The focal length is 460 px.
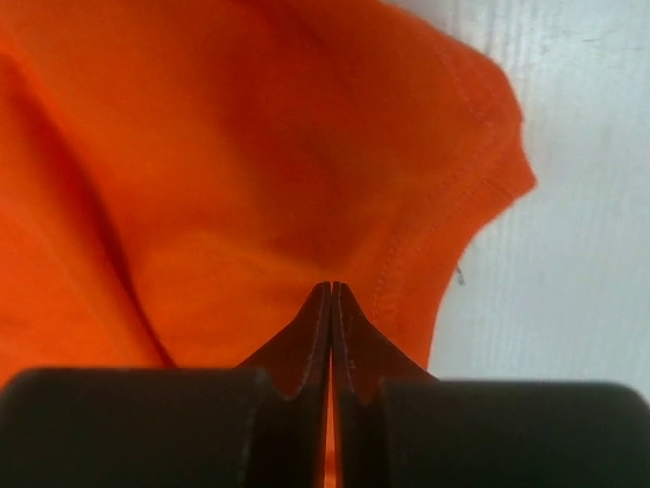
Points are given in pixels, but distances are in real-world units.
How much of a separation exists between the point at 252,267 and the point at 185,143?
4.9 centimetres

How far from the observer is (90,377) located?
0.033 m

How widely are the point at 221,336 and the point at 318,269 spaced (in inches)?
2.13

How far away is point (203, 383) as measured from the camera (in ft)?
0.107

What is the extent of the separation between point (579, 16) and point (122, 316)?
0.189m

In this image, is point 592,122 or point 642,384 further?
point 642,384

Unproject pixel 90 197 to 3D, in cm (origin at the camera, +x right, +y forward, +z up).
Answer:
(-8.2, 15.9, 1.7)

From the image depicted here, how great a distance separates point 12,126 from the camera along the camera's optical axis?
0.143 m

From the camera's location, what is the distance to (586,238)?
0.159 m

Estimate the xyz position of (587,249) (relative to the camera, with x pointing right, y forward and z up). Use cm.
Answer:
(9.5, 16.2, -0.2)

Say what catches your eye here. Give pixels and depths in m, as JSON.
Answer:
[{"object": "white table", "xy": [599, 191], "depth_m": 0.150}, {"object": "sleeve hem", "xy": [433, 237], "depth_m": 0.157}]

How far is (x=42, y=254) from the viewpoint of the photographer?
168 millimetres

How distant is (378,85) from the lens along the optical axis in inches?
5.18

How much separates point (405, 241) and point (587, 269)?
0.071 m

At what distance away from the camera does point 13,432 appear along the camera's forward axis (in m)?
0.031

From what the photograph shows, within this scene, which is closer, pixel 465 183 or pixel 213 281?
pixel 465 183

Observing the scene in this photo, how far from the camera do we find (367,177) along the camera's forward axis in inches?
5.78

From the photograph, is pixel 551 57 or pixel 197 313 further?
pixel 197 313
